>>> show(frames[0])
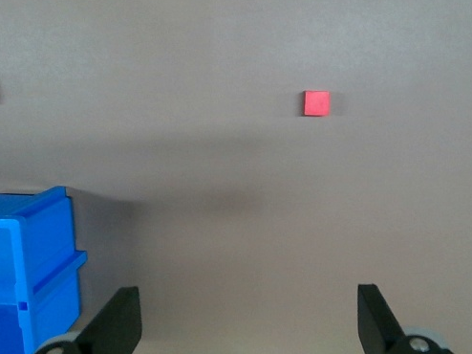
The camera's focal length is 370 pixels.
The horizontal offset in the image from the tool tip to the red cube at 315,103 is 8 centimeters to the right.
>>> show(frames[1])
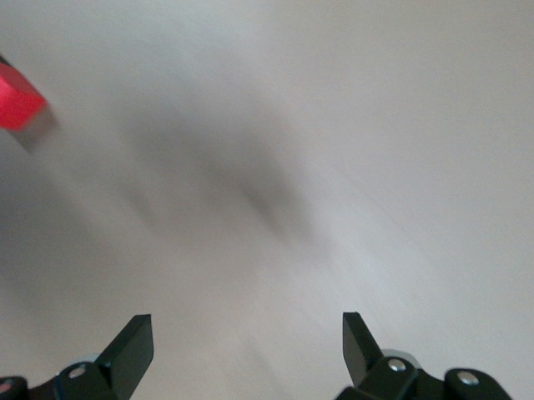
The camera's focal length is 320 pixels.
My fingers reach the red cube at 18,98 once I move 18 centimeters to the left, 13 centimeters up and 10 centimeters forward.
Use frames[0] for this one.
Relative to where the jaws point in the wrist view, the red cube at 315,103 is 9 centimeters up.
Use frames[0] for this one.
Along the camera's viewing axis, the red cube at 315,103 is 55 centimeters out.
